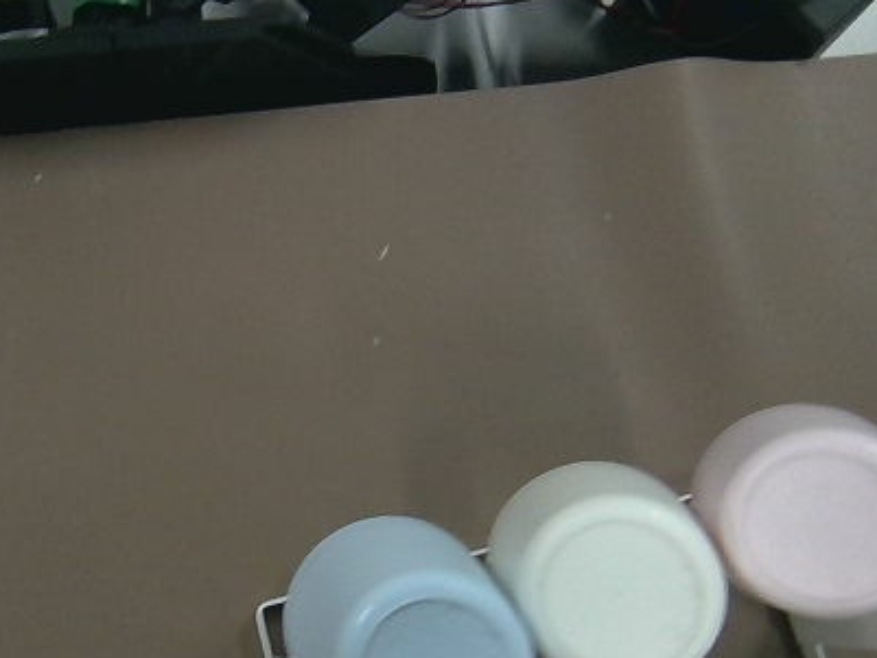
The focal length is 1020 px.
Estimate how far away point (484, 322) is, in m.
0.47
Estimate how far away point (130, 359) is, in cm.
46.1
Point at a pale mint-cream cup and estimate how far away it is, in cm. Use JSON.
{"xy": [611, 576], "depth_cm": 29.0}
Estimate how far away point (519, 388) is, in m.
0.46
